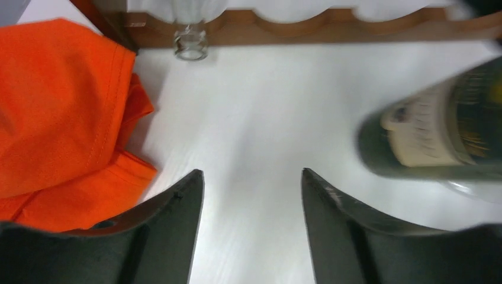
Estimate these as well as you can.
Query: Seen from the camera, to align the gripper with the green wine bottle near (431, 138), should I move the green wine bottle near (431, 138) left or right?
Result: left
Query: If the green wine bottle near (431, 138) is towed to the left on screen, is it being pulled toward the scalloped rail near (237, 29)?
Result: yes
